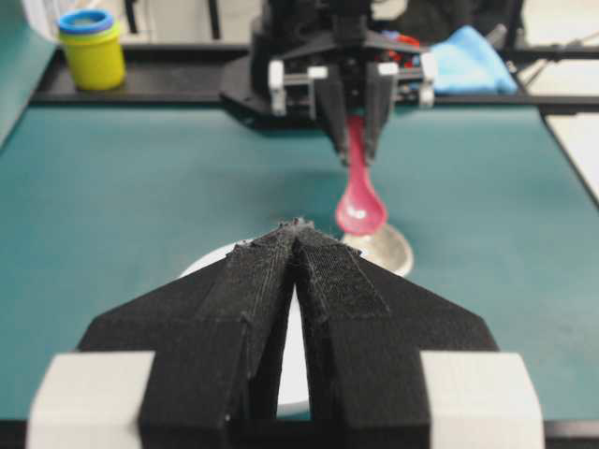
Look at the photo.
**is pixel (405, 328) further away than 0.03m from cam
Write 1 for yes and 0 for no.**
1

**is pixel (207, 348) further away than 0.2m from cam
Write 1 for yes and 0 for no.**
0

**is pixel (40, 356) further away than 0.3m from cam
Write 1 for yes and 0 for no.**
1

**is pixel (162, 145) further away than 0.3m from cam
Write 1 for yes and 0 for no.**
1

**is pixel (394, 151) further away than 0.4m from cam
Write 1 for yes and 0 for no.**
1

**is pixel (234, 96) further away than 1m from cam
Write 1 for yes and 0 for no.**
0

